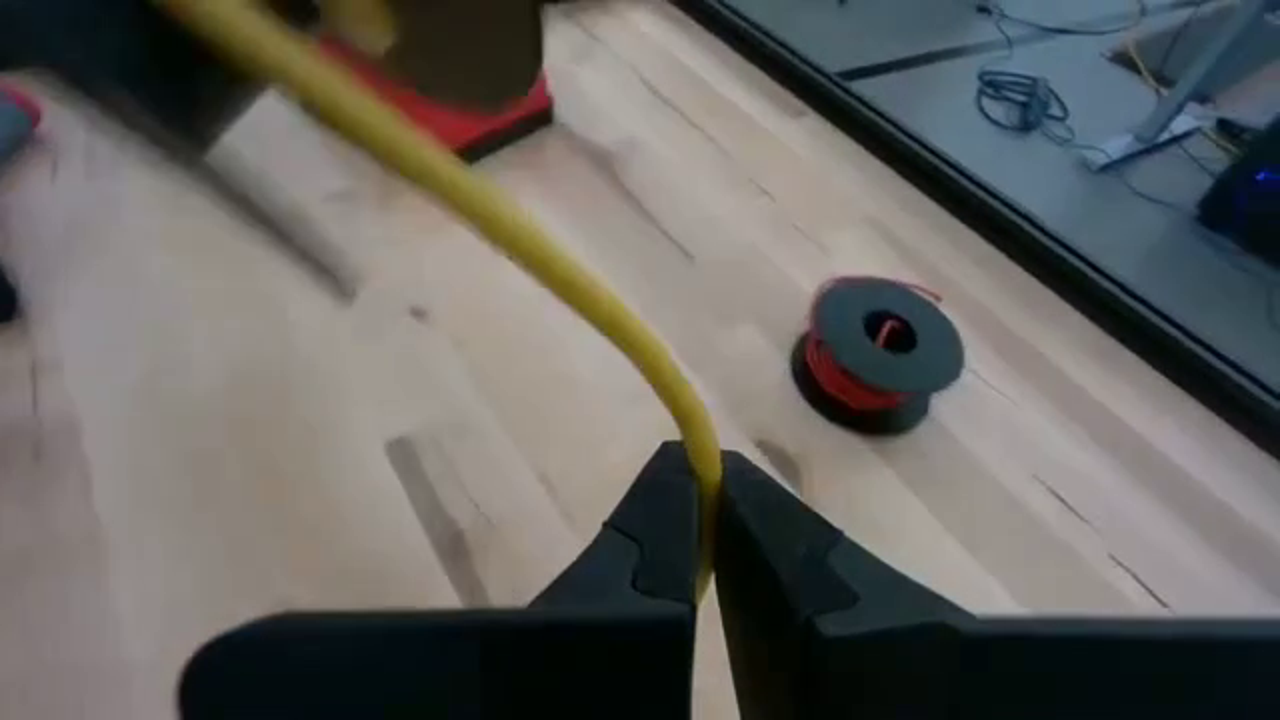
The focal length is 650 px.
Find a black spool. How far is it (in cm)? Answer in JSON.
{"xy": [909, 369], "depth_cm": 26.9}
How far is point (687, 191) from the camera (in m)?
0.381
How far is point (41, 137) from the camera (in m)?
0.330
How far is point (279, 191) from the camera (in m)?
0.330
